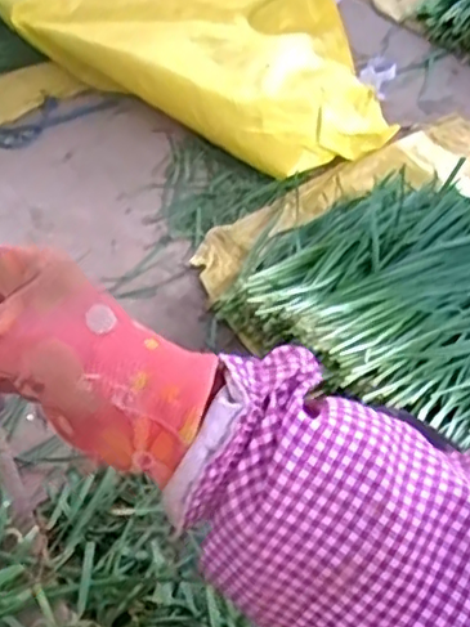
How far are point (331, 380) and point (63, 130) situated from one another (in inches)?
26.18

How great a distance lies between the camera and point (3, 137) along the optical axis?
3.907 feet

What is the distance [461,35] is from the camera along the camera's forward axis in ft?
4.393

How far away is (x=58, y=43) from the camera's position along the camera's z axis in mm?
1151

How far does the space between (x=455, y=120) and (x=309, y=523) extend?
1.021 m

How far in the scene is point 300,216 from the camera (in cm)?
108.7

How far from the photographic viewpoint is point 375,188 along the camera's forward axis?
3.411ft

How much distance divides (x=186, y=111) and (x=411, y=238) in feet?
1.318

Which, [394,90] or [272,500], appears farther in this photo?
[394,90]

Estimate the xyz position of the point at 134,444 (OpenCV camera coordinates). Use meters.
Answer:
(-0.041, 0.053, 0.308)

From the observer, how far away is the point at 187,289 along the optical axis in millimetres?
986

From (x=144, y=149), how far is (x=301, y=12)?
36.0 centimetres

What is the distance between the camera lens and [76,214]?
1.077m

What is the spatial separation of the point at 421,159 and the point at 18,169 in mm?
599

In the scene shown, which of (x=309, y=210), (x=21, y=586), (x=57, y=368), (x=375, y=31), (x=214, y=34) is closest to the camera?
(x=57, y=368)

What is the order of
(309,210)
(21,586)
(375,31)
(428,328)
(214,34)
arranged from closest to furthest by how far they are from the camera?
(21,586) → (428,328) → (309,210) → (214,34) → (375,31)

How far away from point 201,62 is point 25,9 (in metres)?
0.279

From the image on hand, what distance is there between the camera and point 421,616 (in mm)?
308

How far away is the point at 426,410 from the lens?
746 mm

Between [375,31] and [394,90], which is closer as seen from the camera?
[394,90]

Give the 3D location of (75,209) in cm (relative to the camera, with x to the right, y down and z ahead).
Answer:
(-22.2, -14.5, 108.1)

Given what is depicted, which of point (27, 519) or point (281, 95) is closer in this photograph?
point (27, 519)

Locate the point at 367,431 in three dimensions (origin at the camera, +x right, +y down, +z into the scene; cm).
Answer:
(5.5, 4.9, 31.2)
